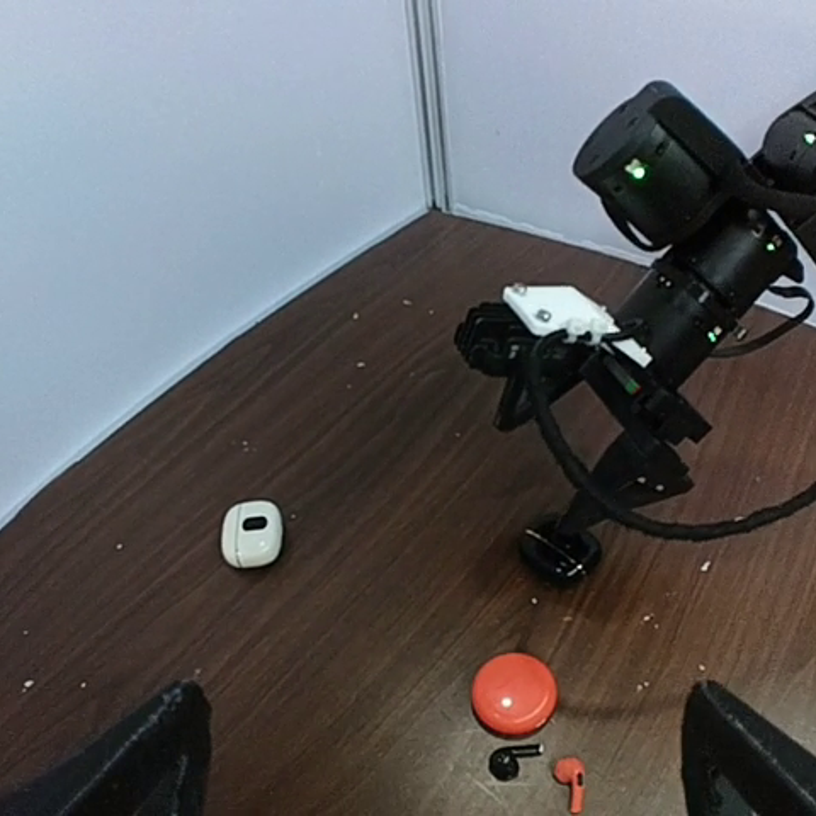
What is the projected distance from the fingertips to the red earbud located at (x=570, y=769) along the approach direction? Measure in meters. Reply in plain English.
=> The fingertips would draw level with the red earbud located at (x=570, y=769) after a forward move of 0.107 meters.
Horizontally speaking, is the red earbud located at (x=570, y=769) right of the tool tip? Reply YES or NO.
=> YES
